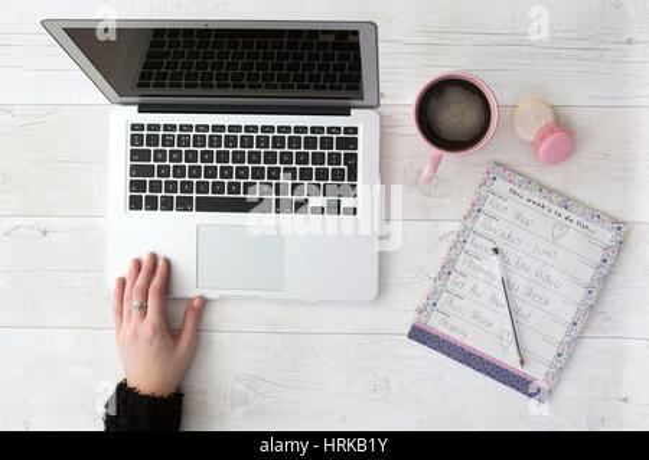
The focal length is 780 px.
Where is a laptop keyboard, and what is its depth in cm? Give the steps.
Pixel: (244, 169)
Opposite edges: (129, 166), (356, 169)
Apparent span = sqrt((356 - 129)^2 + (169 - 166)^2) = 227 px
Actual span: about 26.0 cm
Distance = focal length * actual span / apparent span = 780 * 26.0 / 227 = 89.3 cm
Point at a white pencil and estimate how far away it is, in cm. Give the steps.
Pixel: (509, 303)
Opposite edges: (495, 247), (522, 366)
Apparent span = sqrt((522 - 495)^2 + (366 - 247)^2) = 122 px
Actual span: about 14.2 cm
Distance = focal length * actual span / apparent span = 780 * 14.2 / 122 = 90.8 cm
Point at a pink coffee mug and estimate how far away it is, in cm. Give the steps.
Pixel: (453, 144)
Opposite edges: (424, 182), (475, 77)
Apparent span = sqrt((475 - 424)^2 + (182 - 77)^2) = 117 px
Actual span: about 12.7 cm
Distance = focal length * actual span / apparent span = 780 * 12.7 / 117 = 84.7 cm
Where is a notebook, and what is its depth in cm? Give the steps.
Pixel: (532, 276)
Opposite edges: (475, 368), (558, 195)
Apparent span = sqrt((558 - 475)^2 + (368 - 195)^2) = 192 px
Actual span: about 22.3 cm
Distance = focal length * actual span / apparent span = 780 * 22.3 / 192 = 90.6 cm
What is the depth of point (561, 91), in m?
0.908
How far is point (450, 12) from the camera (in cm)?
91.3
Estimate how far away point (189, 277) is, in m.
0.906
